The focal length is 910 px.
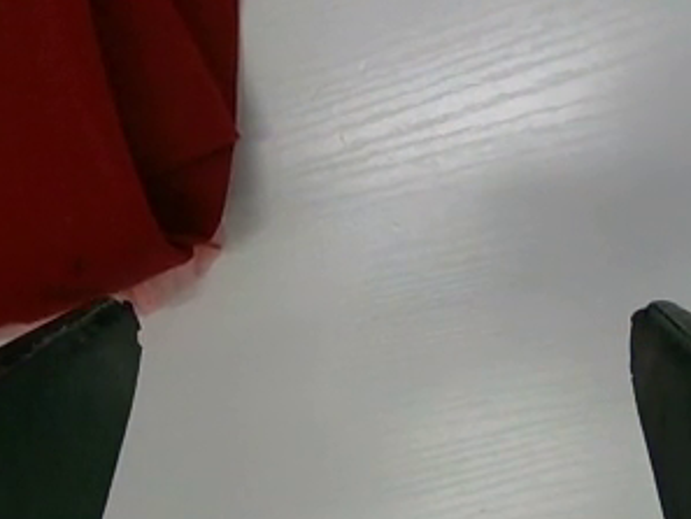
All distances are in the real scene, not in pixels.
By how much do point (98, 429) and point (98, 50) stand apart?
0.592 ft

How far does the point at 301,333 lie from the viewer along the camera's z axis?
0.342 meters

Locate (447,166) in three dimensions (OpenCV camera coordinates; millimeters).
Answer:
(36, -32, 314)

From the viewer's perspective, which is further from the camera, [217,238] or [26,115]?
[217,238]

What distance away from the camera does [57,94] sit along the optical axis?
0.290m

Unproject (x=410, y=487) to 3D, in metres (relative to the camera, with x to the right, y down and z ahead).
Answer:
(0.024, 0.084, 0.339)

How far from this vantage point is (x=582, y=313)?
0.308 m

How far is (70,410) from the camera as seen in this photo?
127 mm

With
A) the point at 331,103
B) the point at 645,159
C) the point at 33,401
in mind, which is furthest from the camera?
the point at 331,103

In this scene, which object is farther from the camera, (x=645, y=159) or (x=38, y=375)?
(x=645, y=159)

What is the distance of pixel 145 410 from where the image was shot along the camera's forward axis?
368 mm

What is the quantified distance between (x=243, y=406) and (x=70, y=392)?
229 mm

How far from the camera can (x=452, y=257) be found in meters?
0.319

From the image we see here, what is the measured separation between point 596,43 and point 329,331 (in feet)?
0.458

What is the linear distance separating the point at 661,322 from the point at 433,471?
21.8cm

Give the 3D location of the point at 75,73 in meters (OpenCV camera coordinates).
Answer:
(-0.084, -0.058, 0.287)

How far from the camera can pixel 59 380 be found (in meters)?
0.123

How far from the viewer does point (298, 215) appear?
0.334 m

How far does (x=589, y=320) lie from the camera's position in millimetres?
308

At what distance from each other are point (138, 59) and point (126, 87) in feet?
0.033

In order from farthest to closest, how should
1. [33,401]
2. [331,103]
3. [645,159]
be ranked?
[331,103], [645,159], [33,401]

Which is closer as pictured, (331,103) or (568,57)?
(568,57)

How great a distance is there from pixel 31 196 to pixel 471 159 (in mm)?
145
